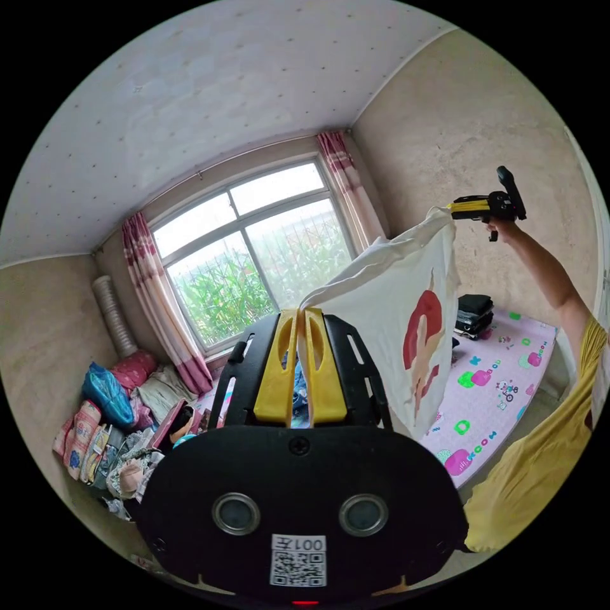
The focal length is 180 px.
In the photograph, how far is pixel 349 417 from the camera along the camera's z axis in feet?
0.20

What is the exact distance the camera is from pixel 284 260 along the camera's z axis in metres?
2.46

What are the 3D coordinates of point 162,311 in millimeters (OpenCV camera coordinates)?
(-1866, 23, 1851)

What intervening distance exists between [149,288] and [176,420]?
1624 millimetres

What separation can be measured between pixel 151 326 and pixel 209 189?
81.16 inches

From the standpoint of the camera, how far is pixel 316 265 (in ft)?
8.43

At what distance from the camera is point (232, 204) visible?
2.08 m

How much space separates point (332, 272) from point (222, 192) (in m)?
1.98

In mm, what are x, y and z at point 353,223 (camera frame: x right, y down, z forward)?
(651, -1230, 2323)

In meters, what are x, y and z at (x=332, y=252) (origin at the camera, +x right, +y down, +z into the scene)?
(0.370, -0.855, 2.573)

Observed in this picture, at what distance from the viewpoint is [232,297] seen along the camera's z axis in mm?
2441

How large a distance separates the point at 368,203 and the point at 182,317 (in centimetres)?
302.0

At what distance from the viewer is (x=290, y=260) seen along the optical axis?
8.130 ft

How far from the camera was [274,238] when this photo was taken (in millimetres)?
2357

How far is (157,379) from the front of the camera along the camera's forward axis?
1789mm

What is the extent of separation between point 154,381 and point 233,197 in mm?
2725

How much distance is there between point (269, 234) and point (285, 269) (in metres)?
0.54

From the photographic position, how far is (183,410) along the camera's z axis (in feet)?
4.31

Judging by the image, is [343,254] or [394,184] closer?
[394,184]
